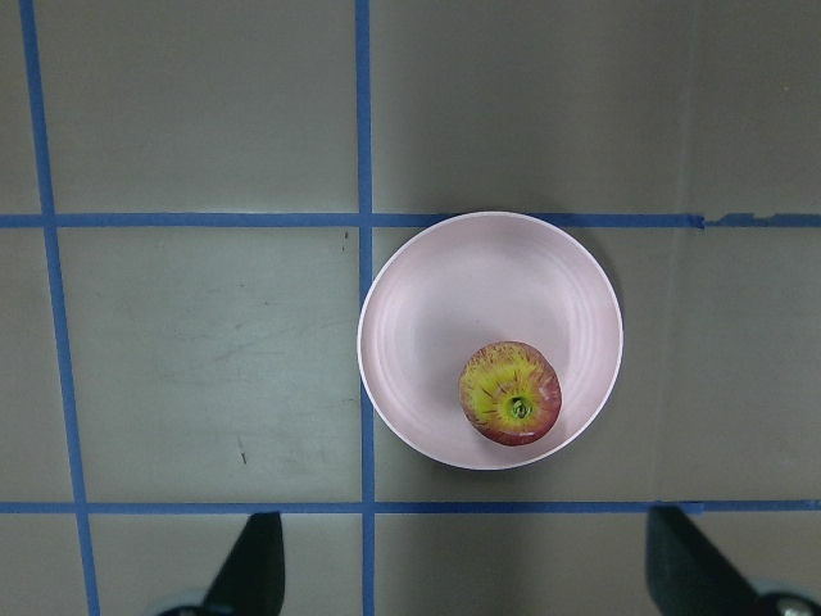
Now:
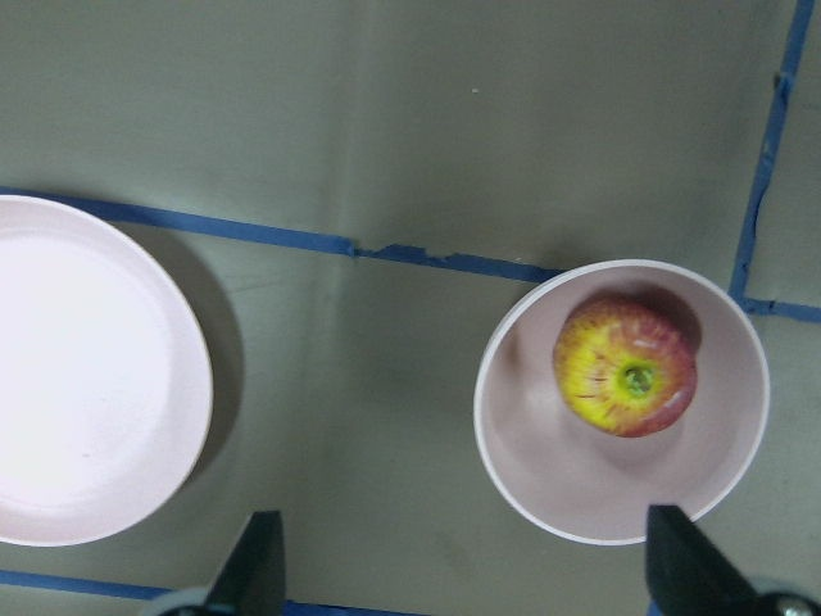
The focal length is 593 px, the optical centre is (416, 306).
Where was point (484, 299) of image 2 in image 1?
[800, 245]
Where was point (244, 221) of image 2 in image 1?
[618, 213]
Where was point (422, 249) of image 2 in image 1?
[751, 214]
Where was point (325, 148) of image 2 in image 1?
[676, 149]
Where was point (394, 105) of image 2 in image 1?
[726, 110]
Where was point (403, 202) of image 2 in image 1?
[736, 180]
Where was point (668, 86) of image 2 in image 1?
out of view
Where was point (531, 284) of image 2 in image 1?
out of view
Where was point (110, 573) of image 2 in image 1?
[525, 493]
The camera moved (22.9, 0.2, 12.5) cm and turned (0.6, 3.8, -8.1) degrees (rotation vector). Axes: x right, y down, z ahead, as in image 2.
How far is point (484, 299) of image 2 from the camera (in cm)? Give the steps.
In image 1: (800, 245)
Lens distortion: small
Corrected for the turn = (800, 245) rotated by (-0.6, -3.8, 8.1) degrees = (750, 303)
Shift in x = 750 − 484 = 266 px
Pixels from centre = 750 − 416 = 334 px
Depth = (focal length × move right − pixels from centre × move ahead) / shift = (593 × 22.9 − 334 × 12.5) / 266 = (13579.7 − 4175) / 266 = 9404.7 / 266 = 35.4 cm
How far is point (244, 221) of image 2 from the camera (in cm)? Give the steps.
In image 1: (618, 213)
Lens distortion: small
Corrected for the turn = (618, 213) rotated by (-0.6, -3.8, 8.1) degrees = (585, 247)
Shift in x = 585 − 244 = 341 px
Pixels from centre = 585 − 416 = 169 px
Depth = (focal length × move right − pixels from centre × move ahead) / shift = (593 × 22.9 − 169 × 12.5) / 341 = (13579.7 − 2112.5) / 341 = 11467.2 / 341 = 33.6 cm
